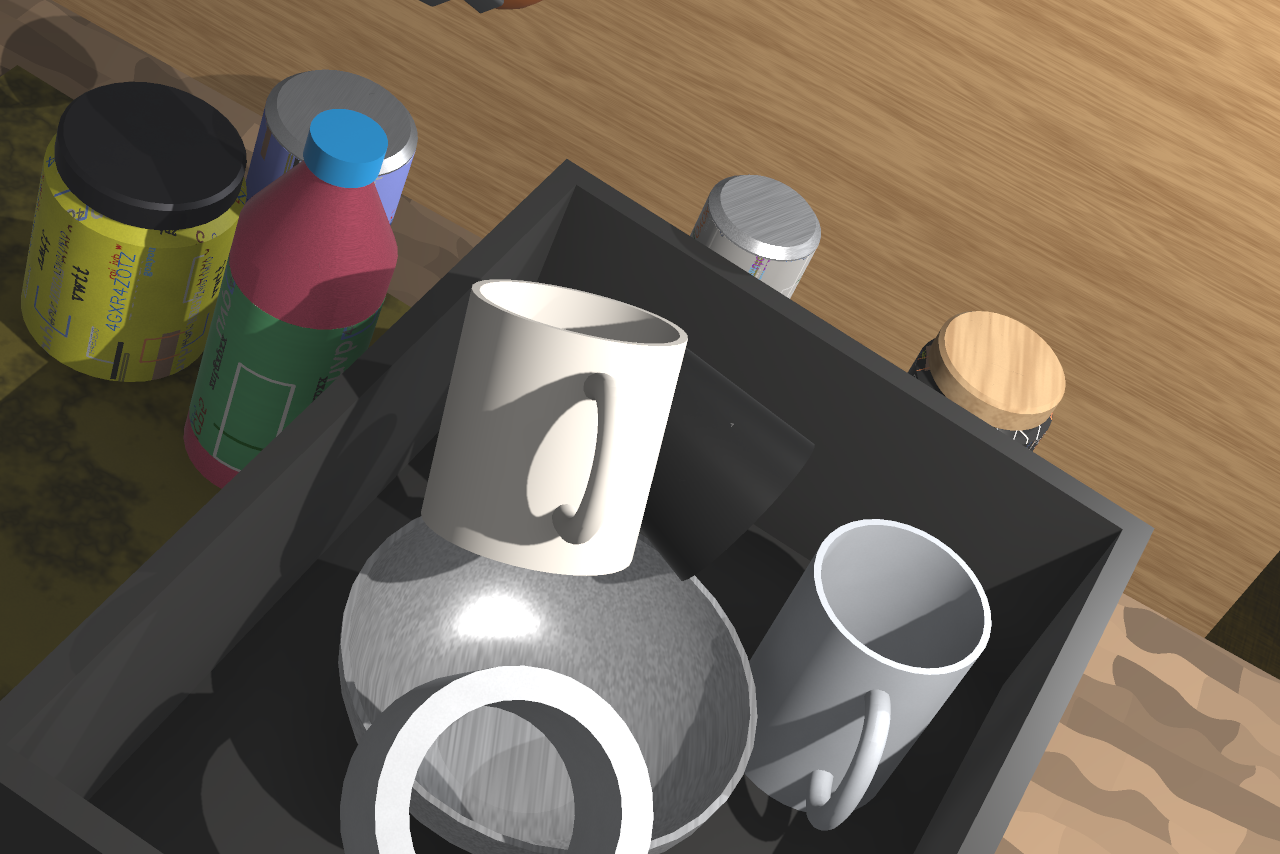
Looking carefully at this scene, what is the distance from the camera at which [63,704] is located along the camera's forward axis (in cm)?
70.5

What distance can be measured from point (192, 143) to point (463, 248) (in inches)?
7.97

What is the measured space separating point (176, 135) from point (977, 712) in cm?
43.3

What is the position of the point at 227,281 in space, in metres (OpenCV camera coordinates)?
(-0.164, -0.058, 0.860)

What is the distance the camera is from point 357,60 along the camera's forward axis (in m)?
1.478

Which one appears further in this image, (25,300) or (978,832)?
(25,300)

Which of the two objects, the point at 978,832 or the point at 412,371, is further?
the point at 412,371

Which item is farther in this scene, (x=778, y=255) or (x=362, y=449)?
(x=778, y=255)

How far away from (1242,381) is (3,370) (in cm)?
78.4

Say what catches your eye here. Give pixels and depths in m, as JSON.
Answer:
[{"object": "bowl", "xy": [569, 630], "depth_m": 0.912}, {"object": "mug", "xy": [851, 684], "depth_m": 0.846}]

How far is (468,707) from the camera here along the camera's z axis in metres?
0.730

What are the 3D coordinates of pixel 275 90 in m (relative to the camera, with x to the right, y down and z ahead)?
(-0.155, -0.143, 0.917)

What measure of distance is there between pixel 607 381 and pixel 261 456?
13.3 centimetres

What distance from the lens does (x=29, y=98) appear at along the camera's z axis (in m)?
1.040

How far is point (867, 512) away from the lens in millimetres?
969

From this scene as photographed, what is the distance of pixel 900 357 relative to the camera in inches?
57.21

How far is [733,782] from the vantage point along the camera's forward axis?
2.727 feet

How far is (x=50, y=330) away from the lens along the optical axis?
0.923m
